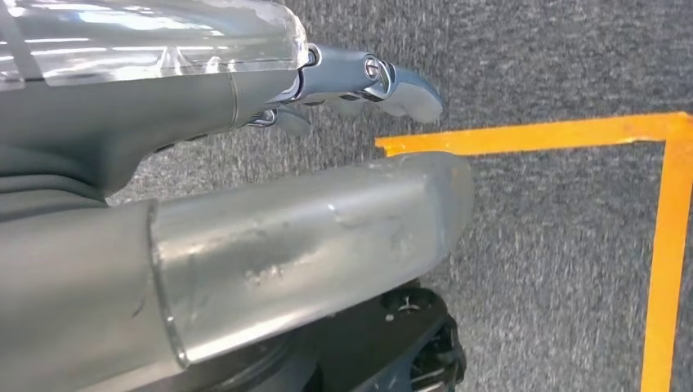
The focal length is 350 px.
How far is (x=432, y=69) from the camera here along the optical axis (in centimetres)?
65.7

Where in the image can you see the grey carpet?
[555, 246]
